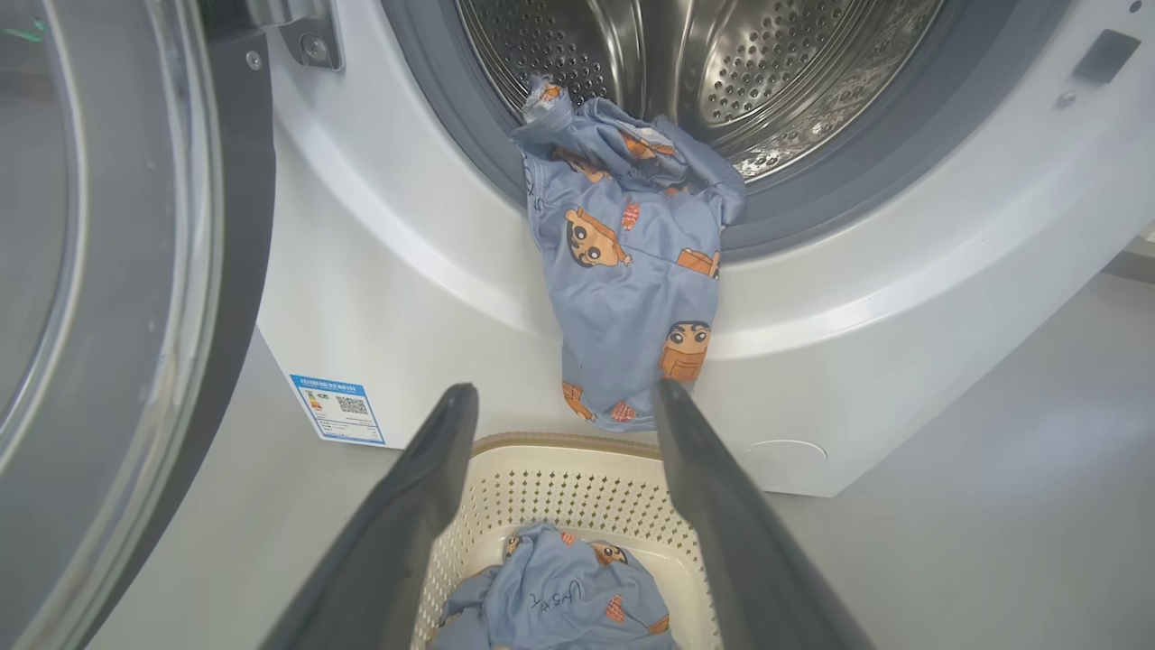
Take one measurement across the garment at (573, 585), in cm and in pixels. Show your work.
Real size ≈ 17.4 cm
Edge pixels: (459, 585), (655, 585)
Size in pixels = 655 - 459 = 196 px
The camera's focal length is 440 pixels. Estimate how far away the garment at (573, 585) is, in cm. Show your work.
Distance = focal length * real size / size in pixels = 440 * 17.4 / 196 = 39.1 cm
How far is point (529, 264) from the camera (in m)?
0.306
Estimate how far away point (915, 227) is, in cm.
27.2
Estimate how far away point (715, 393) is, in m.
0.368
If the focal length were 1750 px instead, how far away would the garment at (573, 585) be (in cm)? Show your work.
Distance = focal length * real size / size in pixels = 1750 * 17.4 / 196 = 155.4 cm
